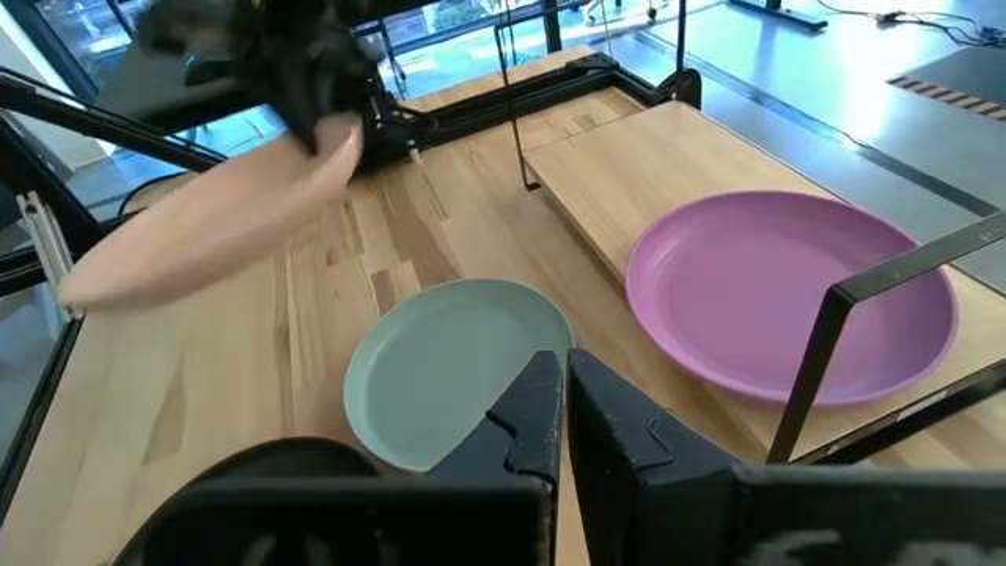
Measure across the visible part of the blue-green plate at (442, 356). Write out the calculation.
True span ≈ 18.2 cm
Edge pixels: (355, 434), (532, 290)
Span in pixels = √((532 - 355)² + (434 - 290)²) = 228 px
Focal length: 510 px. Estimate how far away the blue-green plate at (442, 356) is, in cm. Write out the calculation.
Depth = focal length × true span / span in pixels = 510 × 18.2 / 228 = 40.7 cm
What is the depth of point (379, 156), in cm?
67.6
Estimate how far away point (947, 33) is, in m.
2.41
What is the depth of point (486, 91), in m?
0.78
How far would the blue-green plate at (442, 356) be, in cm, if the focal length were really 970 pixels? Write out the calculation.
Depth = focal length × true span / span in pixels = 970 × 18.2 / 228 = 77.4 cm
